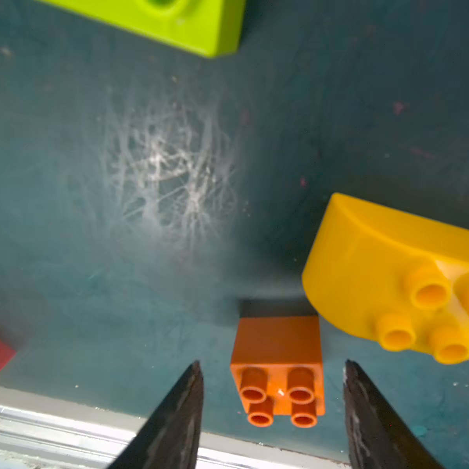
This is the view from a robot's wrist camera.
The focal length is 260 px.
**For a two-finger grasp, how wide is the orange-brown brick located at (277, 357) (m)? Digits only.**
0.03

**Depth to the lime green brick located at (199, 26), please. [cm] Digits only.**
5

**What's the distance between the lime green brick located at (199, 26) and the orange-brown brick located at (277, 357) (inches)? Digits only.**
3

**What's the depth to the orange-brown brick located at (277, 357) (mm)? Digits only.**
91

